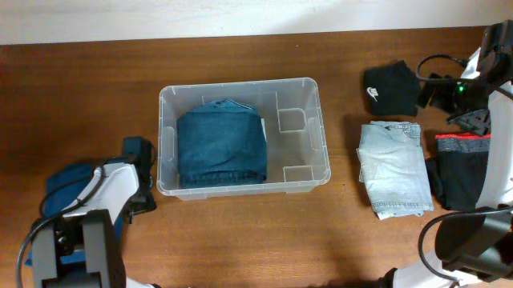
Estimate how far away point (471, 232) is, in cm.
43.8
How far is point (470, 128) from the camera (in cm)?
67.2
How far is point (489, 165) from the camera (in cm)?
48.6
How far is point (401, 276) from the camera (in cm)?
66.5
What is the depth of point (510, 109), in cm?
47.1
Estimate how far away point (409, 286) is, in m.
0.63
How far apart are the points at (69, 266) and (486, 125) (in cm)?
72.4
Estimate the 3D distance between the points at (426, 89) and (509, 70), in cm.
20.7
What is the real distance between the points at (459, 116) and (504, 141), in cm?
20.6
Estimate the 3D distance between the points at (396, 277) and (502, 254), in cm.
24.5
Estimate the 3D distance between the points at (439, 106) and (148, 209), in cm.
63.5
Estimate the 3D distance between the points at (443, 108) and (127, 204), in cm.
64.3
